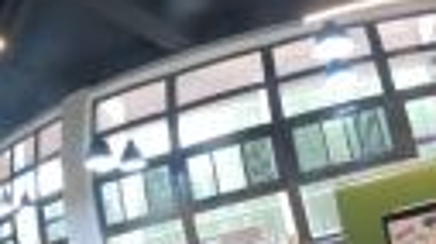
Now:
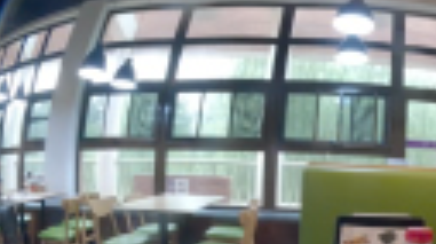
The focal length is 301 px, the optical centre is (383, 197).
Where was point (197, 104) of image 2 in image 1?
[208, 165]
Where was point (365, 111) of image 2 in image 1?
[368, 124]
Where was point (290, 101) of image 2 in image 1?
[295, 136]
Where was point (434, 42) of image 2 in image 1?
[410, 40]
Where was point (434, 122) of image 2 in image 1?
[434, 114]
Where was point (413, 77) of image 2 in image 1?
[402, 78]
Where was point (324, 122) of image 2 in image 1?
[333, 145]
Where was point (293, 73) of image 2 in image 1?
[289, 110]
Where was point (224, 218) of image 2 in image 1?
out of view
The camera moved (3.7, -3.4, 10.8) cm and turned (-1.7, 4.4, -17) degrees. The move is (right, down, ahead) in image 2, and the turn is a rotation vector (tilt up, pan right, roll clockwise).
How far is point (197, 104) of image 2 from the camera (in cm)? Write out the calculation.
In image 1: (208, 165)
Lens distortion: too large to triangulate
Depth ≈ 276.9 cm
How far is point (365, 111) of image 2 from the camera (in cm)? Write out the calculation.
In image 1: (368, 124)
Lens distortion: small
With the camera's turn undone = (368, 124) rotated by (1.7, -4.4, 17) degrees = (368, 110)
Parallax in x = 368 − 365 = 3 px, too small to triangulate
Depth ≈ 319.0 cm
